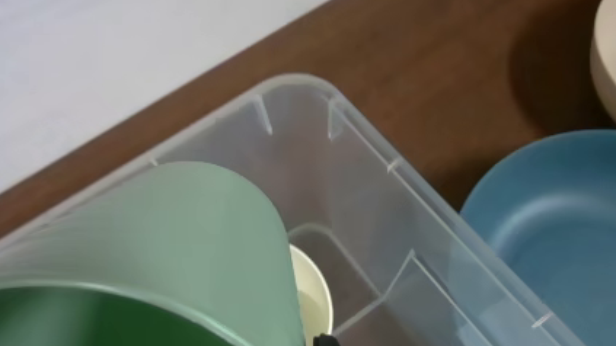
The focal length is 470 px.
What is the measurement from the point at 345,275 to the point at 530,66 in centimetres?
23.9

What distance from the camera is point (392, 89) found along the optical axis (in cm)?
39.7

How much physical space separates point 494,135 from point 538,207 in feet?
0.23

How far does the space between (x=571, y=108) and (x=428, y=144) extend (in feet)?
0.38

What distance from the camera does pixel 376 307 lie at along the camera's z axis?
0.30 m

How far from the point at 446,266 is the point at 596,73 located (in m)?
0.23

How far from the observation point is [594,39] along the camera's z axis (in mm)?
338

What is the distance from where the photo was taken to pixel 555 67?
0.39 meters

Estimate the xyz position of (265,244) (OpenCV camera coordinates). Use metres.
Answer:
(-0.010, 0.017, 0.114)

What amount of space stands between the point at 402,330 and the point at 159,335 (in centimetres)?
19.2

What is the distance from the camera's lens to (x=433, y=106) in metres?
0.38

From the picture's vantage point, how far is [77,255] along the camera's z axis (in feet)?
0.24

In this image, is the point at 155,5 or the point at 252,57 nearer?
the point at 155,5

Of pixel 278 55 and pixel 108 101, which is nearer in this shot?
pixel 108 101

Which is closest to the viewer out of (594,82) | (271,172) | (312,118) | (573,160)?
(312,118)

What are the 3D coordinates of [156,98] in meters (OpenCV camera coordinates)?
(-0.130, -0.064, 0.411)

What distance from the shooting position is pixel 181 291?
0.234 ft

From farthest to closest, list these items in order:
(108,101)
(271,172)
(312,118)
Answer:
(108,101), (271,172), (312,118)

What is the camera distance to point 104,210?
97mm

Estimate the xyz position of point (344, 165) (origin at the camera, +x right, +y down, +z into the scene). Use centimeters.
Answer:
(1.9, -0.4, 24.2)

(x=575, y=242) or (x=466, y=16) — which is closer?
(x=575, y=242)

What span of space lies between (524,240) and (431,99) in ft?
0.45

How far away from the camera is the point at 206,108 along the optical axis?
0.41 m
